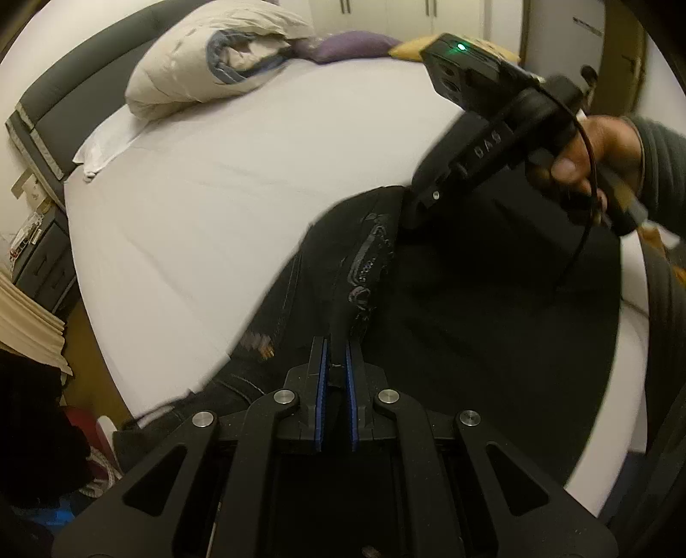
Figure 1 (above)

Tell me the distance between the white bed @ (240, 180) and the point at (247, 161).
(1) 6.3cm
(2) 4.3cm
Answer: 1
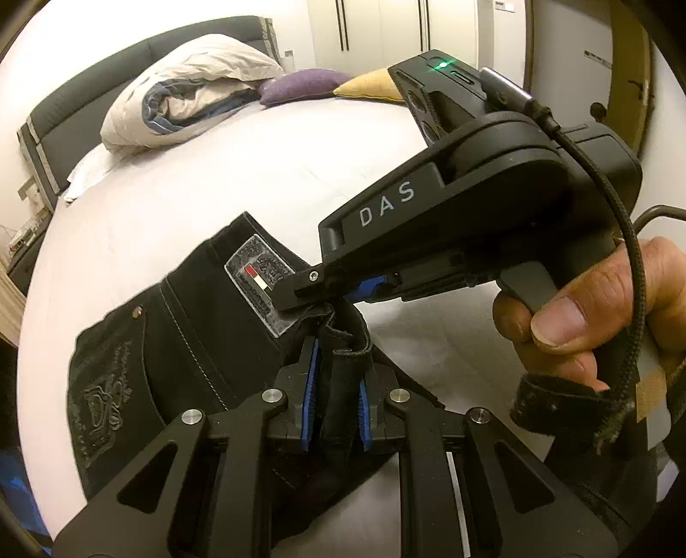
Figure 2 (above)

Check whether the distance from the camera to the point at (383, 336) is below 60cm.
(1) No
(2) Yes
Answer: 2
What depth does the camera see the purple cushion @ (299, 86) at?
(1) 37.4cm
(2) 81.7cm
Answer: 2
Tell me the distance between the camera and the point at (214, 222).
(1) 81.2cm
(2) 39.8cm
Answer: 2
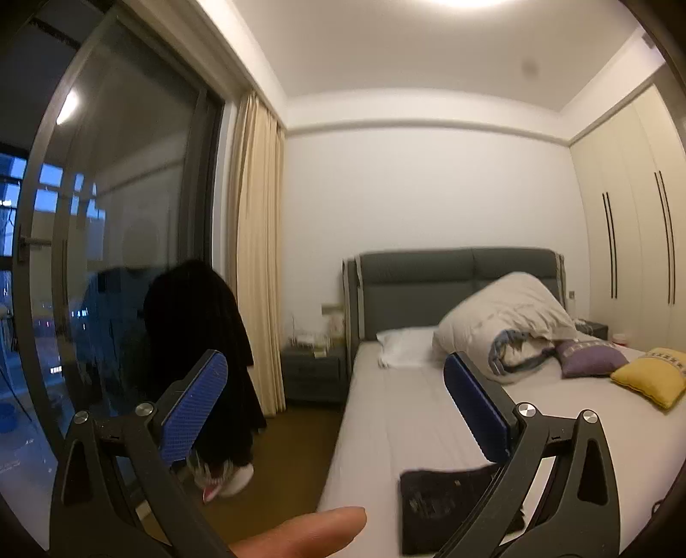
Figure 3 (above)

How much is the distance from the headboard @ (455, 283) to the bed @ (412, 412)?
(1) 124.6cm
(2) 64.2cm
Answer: 1
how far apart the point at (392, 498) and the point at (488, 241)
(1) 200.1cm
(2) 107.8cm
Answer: 1
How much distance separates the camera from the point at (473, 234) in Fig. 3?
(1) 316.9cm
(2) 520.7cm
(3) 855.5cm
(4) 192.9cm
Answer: 4
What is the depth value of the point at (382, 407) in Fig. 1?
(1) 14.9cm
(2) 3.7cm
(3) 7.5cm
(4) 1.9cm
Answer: 3
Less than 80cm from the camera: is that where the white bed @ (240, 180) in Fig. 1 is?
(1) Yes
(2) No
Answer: 1
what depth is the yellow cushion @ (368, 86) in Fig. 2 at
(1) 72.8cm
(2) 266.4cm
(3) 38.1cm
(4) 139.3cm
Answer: 1
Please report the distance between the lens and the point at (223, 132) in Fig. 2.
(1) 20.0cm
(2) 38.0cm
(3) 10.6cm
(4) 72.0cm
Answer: 4
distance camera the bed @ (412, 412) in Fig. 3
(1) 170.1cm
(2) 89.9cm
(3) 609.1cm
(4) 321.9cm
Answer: 2
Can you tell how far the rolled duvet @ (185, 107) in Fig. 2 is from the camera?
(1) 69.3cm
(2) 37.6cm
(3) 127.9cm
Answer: 1
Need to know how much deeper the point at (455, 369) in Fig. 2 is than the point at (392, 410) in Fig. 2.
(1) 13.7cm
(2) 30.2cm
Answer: 1
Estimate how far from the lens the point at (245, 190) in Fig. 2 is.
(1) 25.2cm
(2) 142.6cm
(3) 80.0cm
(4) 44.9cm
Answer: 4
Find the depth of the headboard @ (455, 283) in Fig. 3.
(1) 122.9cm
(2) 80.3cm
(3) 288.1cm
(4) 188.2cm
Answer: 4
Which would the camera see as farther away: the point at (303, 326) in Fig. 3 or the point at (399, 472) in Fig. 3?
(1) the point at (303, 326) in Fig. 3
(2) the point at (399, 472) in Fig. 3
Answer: 1
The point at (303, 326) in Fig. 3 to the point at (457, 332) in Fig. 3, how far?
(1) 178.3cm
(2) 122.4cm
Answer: 2
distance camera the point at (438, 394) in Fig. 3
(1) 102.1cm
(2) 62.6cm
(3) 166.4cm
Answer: 1
